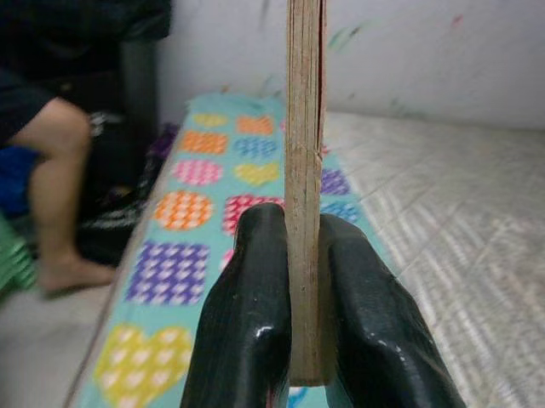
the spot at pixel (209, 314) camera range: 2.5 inches
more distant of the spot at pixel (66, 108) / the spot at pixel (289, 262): the spot at pixel (66, 108)
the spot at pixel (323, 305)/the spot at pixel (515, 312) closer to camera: the spot at pixel (323, 305)
